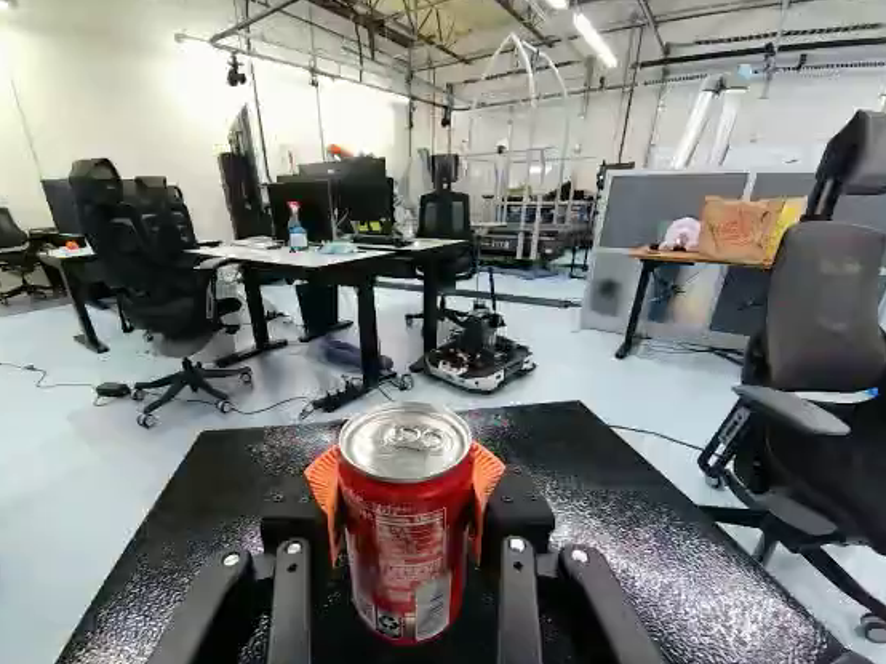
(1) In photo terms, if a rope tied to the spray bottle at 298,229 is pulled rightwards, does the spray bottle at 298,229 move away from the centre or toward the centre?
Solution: toward the centre
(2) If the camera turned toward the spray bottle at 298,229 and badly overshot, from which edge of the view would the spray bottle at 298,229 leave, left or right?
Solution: right
